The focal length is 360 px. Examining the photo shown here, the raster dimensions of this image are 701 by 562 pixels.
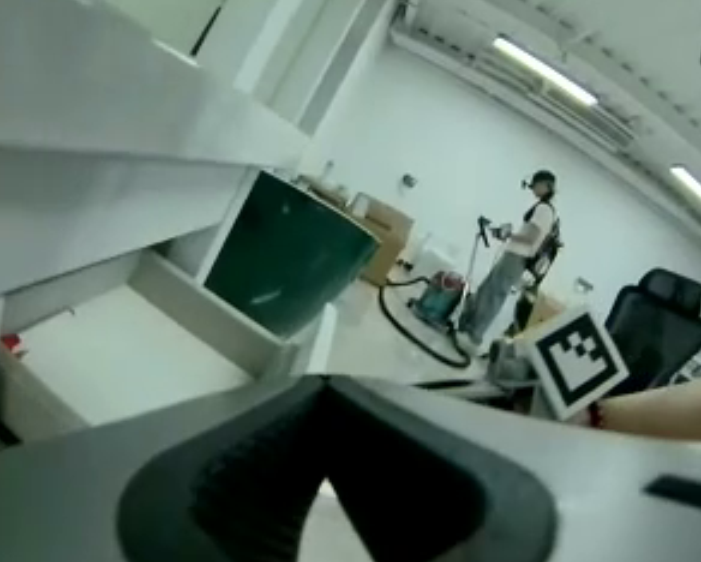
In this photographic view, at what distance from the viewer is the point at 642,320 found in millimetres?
1529

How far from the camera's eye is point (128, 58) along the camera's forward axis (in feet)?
0.30

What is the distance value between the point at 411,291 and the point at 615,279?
3.10 meters

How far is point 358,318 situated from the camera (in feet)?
7.38

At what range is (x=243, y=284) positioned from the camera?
105.2 cm

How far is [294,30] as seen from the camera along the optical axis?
5.706 ft

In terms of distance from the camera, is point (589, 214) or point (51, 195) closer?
point (51, 195)

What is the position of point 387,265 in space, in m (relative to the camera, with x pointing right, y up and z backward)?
(0.313, 0.126, -3.047)

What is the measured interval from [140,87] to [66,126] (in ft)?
0.11

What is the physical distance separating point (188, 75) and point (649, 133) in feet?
15.34

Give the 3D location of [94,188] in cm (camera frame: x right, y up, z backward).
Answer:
(-14.5, 4.7, -17.2)

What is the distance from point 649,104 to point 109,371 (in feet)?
13.48

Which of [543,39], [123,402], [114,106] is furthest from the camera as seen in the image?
[543,39]

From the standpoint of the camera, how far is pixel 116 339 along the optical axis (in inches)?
13.40

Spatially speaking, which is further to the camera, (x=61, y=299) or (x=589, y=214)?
(x=589, y=214)

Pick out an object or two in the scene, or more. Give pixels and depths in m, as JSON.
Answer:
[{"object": "drawer", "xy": [128, 356], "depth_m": 0.335}]

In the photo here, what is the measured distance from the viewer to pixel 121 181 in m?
0.19

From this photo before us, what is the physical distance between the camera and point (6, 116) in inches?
2.47
